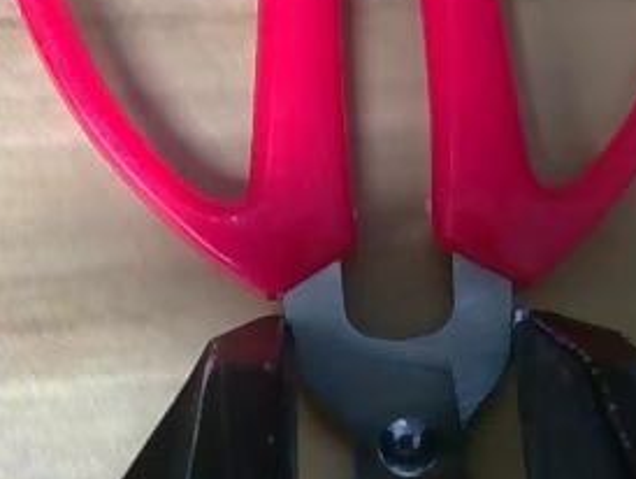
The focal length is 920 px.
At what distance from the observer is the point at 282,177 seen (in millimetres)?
104

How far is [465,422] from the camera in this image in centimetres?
10.4

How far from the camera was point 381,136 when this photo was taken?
0.11 metres

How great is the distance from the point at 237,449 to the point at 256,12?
5.6 centimetres

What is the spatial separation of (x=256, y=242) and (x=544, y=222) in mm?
33

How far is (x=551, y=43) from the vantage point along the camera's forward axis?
0.358 ft

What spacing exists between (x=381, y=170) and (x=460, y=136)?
11 millimetres

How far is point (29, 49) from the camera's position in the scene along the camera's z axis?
115mm

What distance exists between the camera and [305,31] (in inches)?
4.10

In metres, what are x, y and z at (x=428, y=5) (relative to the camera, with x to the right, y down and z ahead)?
(0.013, -0.027, 0.107)

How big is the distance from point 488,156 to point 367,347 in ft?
0.08

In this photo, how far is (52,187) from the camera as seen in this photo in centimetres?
11.1

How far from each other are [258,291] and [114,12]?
40 mm

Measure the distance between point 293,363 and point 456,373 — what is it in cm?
1.9

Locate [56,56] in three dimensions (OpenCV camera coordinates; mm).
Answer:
(-31, -21, 109)

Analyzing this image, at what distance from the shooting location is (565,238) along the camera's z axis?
0.10m

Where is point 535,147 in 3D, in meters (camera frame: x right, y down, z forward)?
(0.025, -0.011, 0.107)

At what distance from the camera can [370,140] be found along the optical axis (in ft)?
0.35
